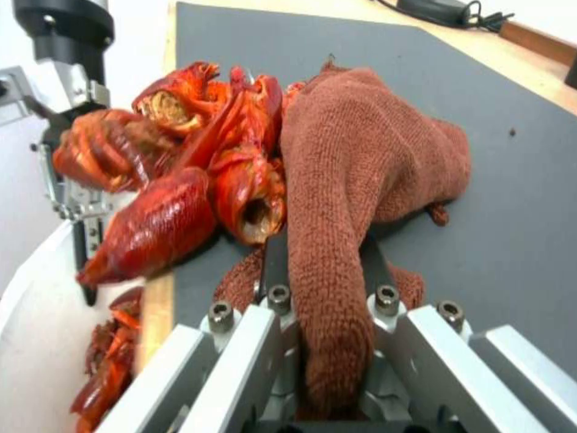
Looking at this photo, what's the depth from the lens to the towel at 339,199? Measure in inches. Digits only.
3.9
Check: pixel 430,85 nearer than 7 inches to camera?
no
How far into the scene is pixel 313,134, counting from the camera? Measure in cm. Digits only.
11.5
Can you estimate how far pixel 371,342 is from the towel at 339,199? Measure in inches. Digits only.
1.4
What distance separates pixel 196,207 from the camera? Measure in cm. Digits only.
12.8
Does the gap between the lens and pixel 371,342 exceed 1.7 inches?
yes
